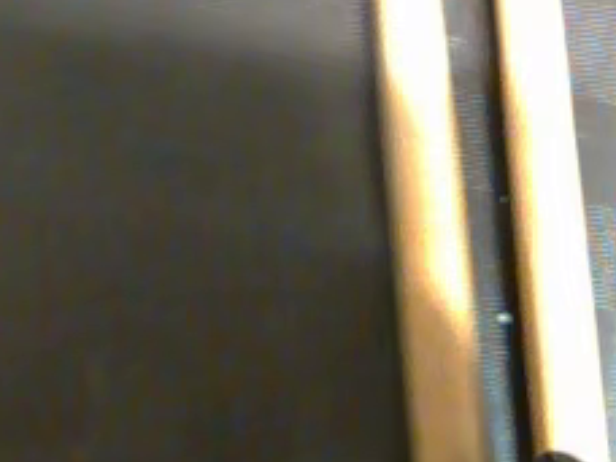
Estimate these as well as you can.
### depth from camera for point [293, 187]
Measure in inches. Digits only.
4.3

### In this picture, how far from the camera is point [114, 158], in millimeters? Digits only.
106

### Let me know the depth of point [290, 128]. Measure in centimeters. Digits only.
10.8

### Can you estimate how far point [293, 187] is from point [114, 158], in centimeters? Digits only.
2.2

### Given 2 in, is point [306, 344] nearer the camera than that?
no

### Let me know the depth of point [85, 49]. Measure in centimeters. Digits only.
10.6

